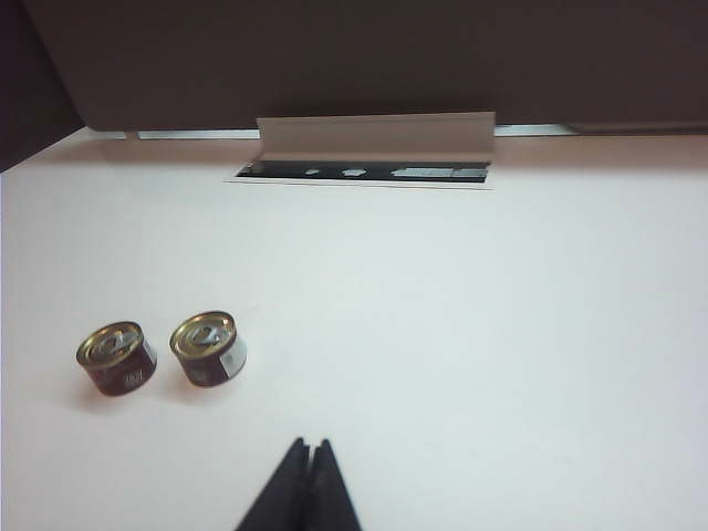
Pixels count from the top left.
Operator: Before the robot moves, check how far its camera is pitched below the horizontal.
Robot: 35°
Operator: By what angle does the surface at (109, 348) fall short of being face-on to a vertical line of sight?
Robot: 1°
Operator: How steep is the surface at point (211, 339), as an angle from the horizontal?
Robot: 1°
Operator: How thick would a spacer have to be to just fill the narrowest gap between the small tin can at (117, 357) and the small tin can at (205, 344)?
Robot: 1 inch
